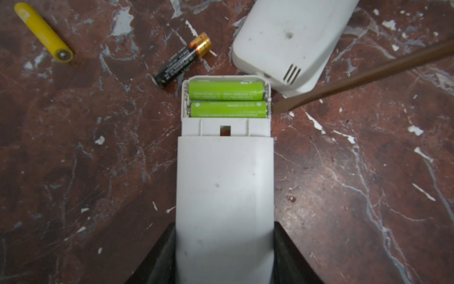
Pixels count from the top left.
For a person facing the camera, which one is on their right, the black-and-copper battery at (183,59) or the yellow battery at (59,49)? the yellow battery
If you cut out the black-and-copper battery at (183,59) and the yellow battery at (59,49) and pasted them in a row keeping their left-to-right order, which would be leftmost, the yellow battery at (59,49) or the black-and-copper battery at (183,59)? the yellow battery
